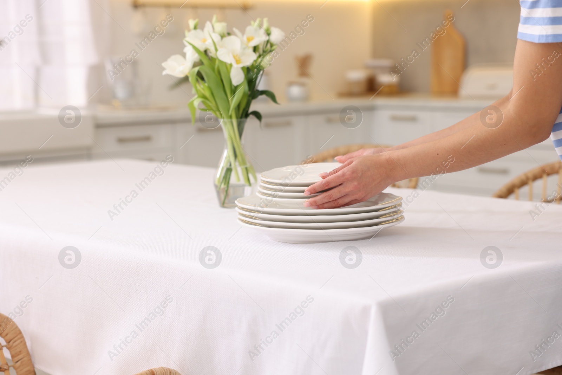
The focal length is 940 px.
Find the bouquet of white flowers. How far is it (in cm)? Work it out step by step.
Pixel: (227, 83)
Opposite edges: (224, 22), (224, 205)
Size in pixels = 205 − 22 = 183 px
Real size ≈ 32.8 cm
Distance from the camera = focal length × real size / size in pixels = 940 × 32.8 / 183 = 168.5 cm
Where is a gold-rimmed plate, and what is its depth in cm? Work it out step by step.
Pixel: (322, 233)
Opposite edges: (240, 223), (403, 221)
Size in pixels = √((403 − 240)² + (223 − 221)²) = 163 px
Real size ≈ 25.1 cm
Distance from the camera = focal length × real size / size in pixels = 940 × 25.1 / 163 = 144.7 cm
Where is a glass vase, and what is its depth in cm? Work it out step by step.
Pixel: (233, 166)
Opposite edges: (232, 207), (234, 120)
Size in pixels = √((234 − 232)² + (207 − 120)²) = 87 px
Real size ≈ 16.2 cm
Distance from the camera = focal length × real size / size in pixels = 940 × 16.2 / 87 = 175.0 cm
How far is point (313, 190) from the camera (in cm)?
145.4
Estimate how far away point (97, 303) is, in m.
1.465
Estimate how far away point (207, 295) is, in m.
1.351
